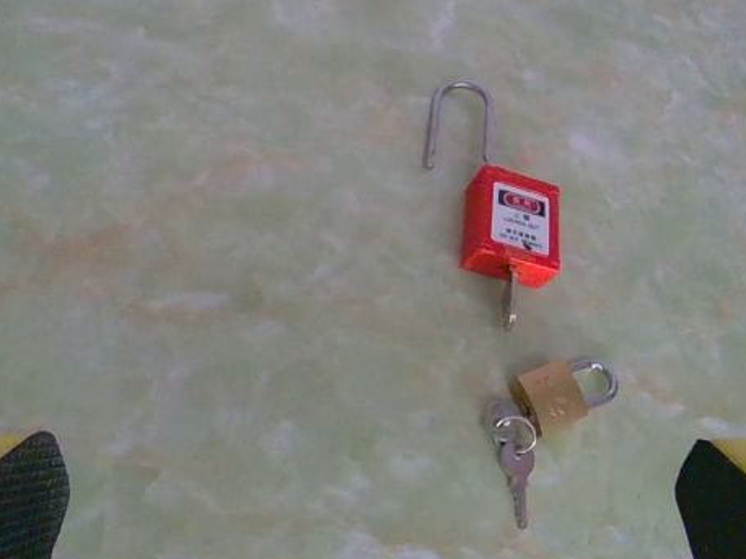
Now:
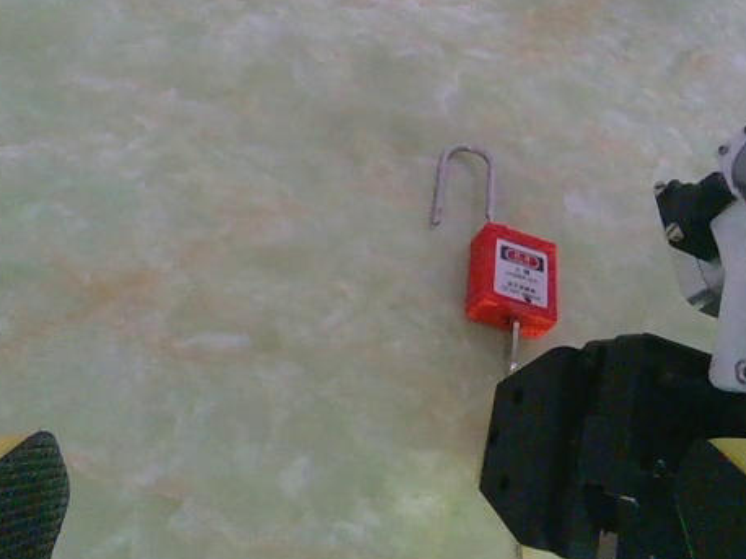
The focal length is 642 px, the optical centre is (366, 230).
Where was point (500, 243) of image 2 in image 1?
[498, 187]
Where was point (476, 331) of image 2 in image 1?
[472, 282]
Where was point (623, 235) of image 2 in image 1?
[631, 175]
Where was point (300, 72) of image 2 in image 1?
[279, 7]
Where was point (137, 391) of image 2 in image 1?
[108, 357]
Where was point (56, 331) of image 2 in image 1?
[18, 295]
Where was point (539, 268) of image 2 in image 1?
[541, 212]
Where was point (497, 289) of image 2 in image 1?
[495, 236]
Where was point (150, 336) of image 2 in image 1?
[121, 297]
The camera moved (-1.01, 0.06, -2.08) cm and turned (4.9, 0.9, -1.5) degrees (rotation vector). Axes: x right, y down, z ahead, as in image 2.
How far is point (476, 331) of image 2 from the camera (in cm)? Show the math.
Same point in image 1: (472, 282)
Lens distortion: small
Corrected for the turn = (472, 282) rotated by (-4.9, -0.9, 1.5) degrees = (461, 340)
Shift in x = 461 − 476 = -15 px
Pixels from centre = 461 − 366 = 95 px
Depth = (focal length × move right − pixels from centre × move ahead) ÷ shift = (642 × (-1.01) − 95 × (-2.08)) ÷ (-15) = (-648.42 − (-197.6)) ÷ (-15) = -450.82 ÷ (-15) = 30.1 cm
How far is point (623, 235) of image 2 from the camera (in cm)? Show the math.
Same point in image 1: (631, 175)
Lens distortion: small
Corrected for the turn = (631, 175) rotated by (-4.9, -0.9, 1.5) degrees = (619, 237)
Shift in x = 619 − 623 = -4 px, too small to triangulate
Estimated depth ≈ 36.3 cm
